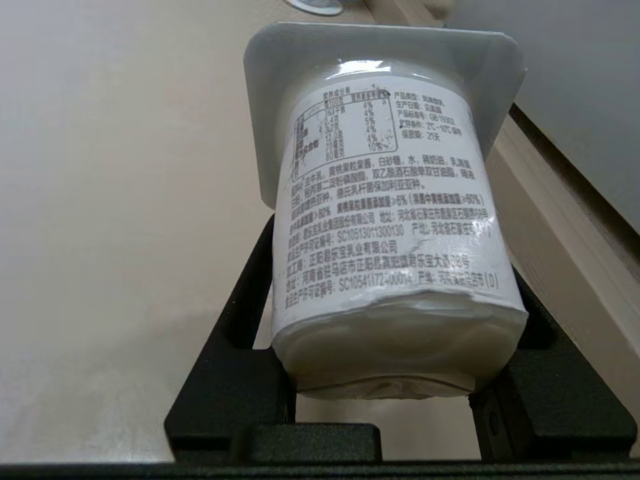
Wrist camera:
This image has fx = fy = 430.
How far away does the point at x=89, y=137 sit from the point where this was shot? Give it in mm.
approximately 206 millimetres
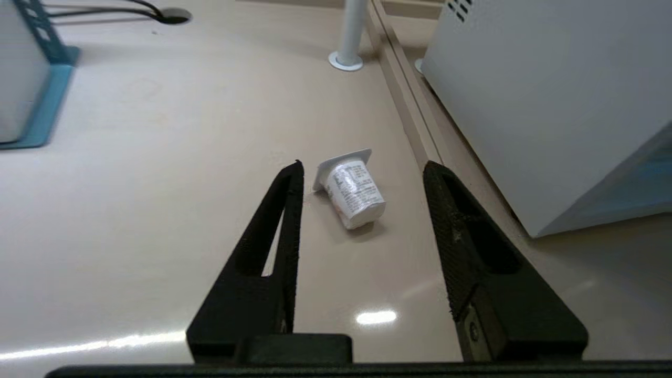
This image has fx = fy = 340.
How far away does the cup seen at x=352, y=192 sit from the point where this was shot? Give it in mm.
approximately 336 millimetres
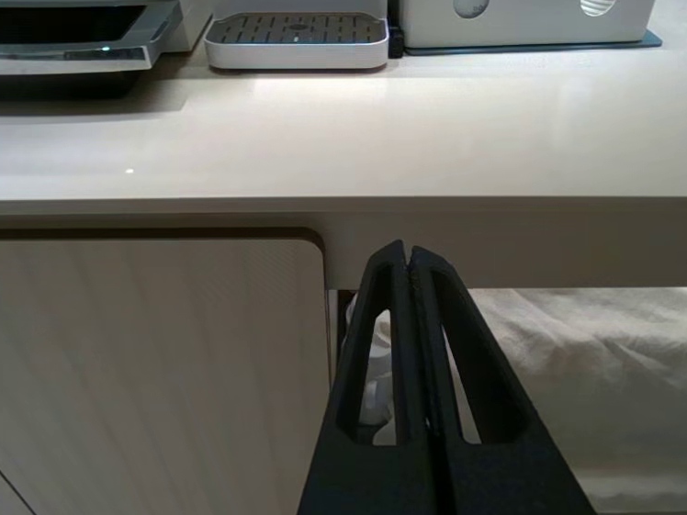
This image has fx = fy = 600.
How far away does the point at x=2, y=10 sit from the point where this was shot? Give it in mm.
approximately 612 millimetres
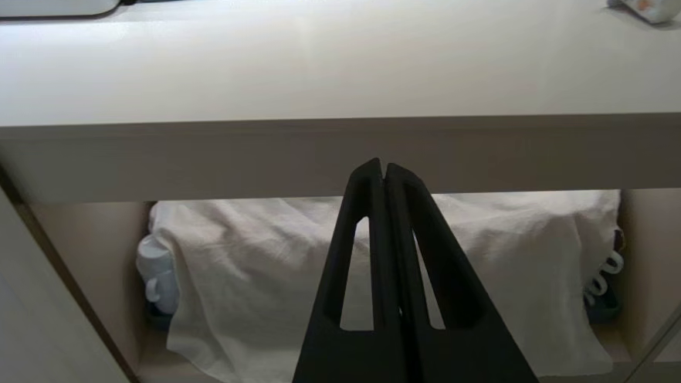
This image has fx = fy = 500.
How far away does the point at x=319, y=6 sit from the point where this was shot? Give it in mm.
approximately 628 millimetres
